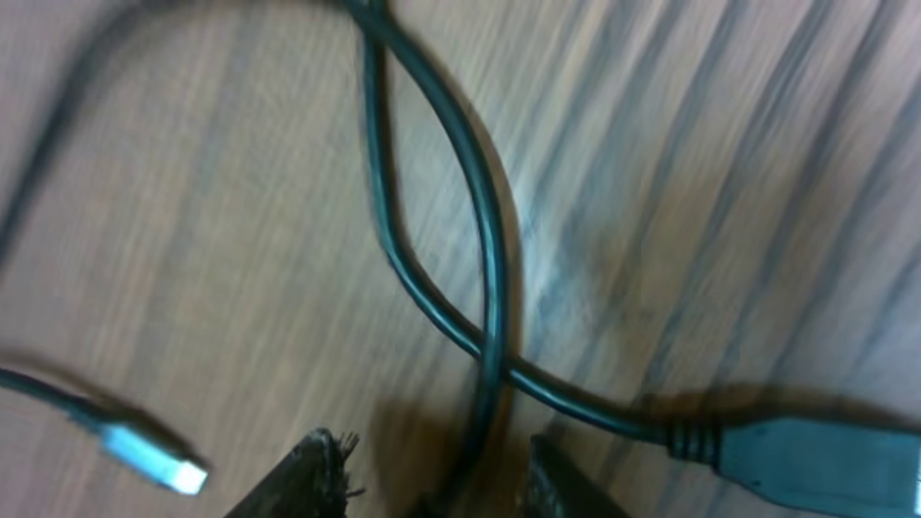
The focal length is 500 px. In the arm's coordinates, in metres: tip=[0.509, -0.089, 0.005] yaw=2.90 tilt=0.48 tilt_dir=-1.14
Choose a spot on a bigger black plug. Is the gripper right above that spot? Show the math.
Bigger black plug: at (829, 460)
Going straight down, the gripper lands at: (454, 438)
Gap right in the image ≈ 0.064 m
Gap up in the image ≈ 0.007 m (measured in the arm's xy plane; from this camera angle, the point appears below the landing spot)
Image right, in the arm's axes = (cos(yaw), sin(yaw)) = (cos(2.90), sin(2.90)) = (-0.971, 0.239)
Image up, in the arm's axes = (-sin(yaw), cos(yaw)) = (-0.239, -0.971)
Move = gap right × image right + gap up × image up = 0.064 × (-0.971, 0.239) + 0.007 × (-0.239, -0.971) = (-0.064, 0.008) m
Target = tip + move = (0.509, -0.089) + (-0.064, 0.008) = (0.445, -0.081) m
Length of the move = √((-0.064)² + 0.008²) = 0.064 m
Lined up (within 0.02 m)? 0.064 ≥ 0.02, so no
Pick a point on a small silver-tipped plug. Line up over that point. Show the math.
Small silver-tipped plug: at (154, 458)
Going straight down, the gripper lands at: (454, 438)
Gap right in the image ≈ -0.084 m
Gap up in the image ≈ -0.018 m
Image right, in the arm's axes = (cos(yaw), sin(yaw)) = (cos(2.90), sin(2.90)) = (-0.971, 0.239)
Image up, in the arm's axes = (-sin(yaw), cos(yaw)) = (-0.239, -0.971)
Move = gap right × image right + gap up × image up = -0.084 × (-0.971, 0.239) + (-0.018) × (-0.239, -0.971) = (0.086, -0.003) m
Target = tip + move = (0.509, -0.089) + (0.086, -0.003) = (0.595, -0.092) m
Length of the move = √(0.086² + (-0.003)²) = 0.086 m
Lined up before moving (within 0.02 m)? 0.086 ≥ 0.02, so no
